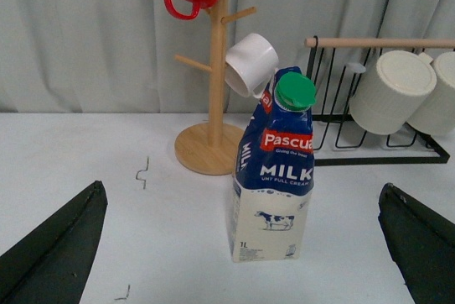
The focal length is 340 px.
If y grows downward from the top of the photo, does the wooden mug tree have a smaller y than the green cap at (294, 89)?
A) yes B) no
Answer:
B) no
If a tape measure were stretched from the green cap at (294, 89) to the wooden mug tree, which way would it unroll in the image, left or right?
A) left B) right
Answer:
A) left
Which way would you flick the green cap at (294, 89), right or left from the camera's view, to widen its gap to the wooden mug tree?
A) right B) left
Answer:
A) right
